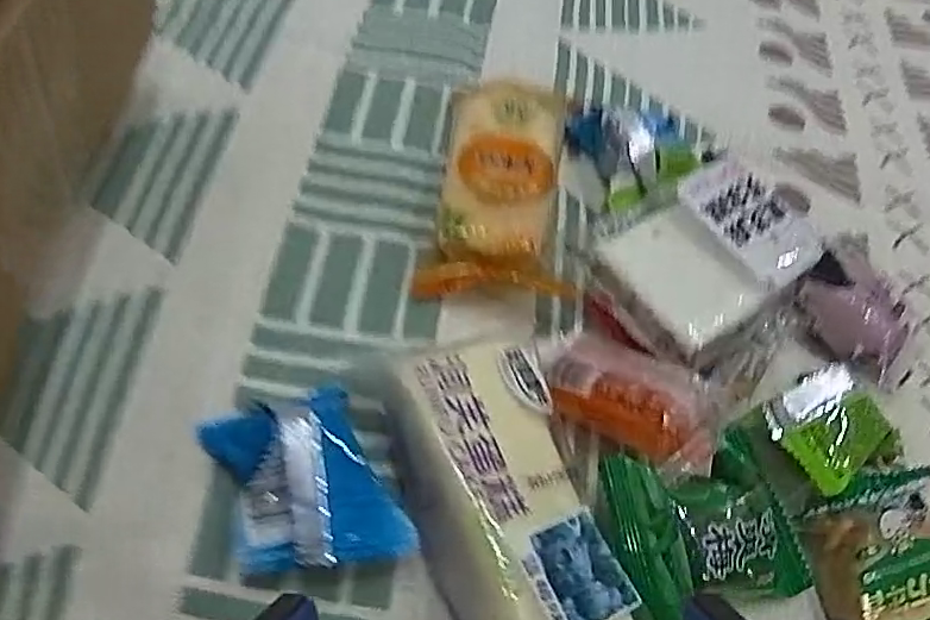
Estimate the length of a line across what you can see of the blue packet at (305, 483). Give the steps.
Physical size ≈ 4.0 cm
Endpoints: (280, 405), (333, 567)
Size in pixels = √((333 - 280)² + (567 - 405)²) = 170 px
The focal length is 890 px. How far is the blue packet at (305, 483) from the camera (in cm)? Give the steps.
Distance from the camera = focal length · physical size / size in pixels = 890 · 4.0 / 170 = 20.9 cm
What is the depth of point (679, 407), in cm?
22.7
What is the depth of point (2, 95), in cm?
16.4
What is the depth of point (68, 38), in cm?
19.3
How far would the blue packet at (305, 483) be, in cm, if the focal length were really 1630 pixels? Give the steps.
Distance from the camera = focal length · physical size / size in pixels = 1630 · 4.0 / 170 = 38.4 cm
